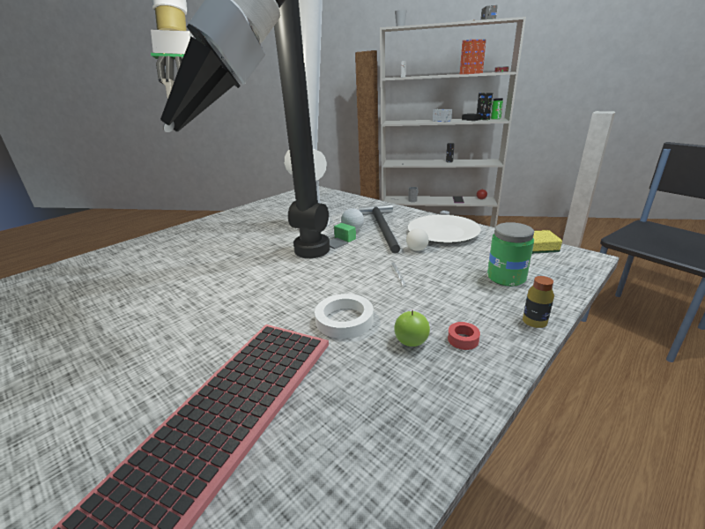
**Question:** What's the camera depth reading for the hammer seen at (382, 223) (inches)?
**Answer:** 41.9 in

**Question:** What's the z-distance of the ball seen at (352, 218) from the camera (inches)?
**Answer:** 41.0 in

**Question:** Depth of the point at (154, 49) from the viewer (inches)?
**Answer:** 30.6 in

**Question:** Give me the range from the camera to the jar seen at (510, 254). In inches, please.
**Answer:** 29.3 in

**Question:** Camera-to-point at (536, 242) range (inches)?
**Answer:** 35.2 in

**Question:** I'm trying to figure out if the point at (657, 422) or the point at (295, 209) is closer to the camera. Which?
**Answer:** the point at (295, 209)

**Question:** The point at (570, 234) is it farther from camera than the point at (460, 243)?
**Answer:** yes

